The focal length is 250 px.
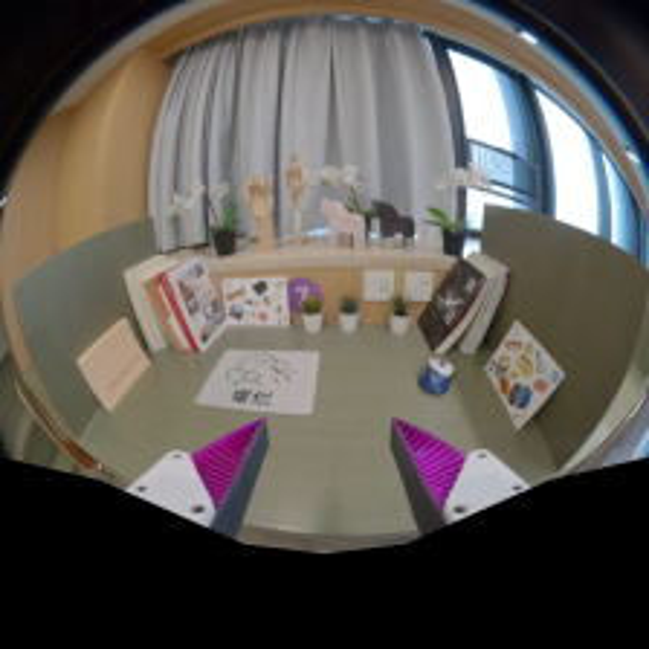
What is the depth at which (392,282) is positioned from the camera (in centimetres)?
70.2

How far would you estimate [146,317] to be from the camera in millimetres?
610

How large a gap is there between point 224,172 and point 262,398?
981 mm

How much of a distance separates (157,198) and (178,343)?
0.76 metres

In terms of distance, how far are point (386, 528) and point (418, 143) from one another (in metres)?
1.18

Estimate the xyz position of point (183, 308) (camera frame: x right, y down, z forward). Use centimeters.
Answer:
(-37.1, -4.0, 59.5)

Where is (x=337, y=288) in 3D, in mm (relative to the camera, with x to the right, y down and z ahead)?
(36, -102, 728)

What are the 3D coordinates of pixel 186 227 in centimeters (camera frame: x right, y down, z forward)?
(-59.3, -41.3, 91.6)

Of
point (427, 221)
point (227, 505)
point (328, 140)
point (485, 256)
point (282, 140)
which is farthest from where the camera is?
point (328, 140)

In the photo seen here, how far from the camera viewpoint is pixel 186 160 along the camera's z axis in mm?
789

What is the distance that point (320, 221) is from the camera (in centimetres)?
105.3

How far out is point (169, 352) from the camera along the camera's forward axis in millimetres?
656

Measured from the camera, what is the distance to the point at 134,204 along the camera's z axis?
80.1cm

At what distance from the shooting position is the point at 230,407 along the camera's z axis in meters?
0.48

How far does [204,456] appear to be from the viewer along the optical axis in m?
0.10

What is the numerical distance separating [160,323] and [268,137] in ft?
2.67

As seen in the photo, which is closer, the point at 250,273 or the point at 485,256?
the point at 485,256

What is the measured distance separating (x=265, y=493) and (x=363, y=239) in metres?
0.68

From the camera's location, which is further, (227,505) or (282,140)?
(282,140)

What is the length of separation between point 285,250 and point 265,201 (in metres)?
0.17

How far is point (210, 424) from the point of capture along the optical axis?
1.421 ft

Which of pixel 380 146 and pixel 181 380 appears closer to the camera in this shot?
pixel 181 380

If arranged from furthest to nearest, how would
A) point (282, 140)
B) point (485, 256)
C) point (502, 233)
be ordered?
point (282, 140), point (485, 256), point (502, 233)
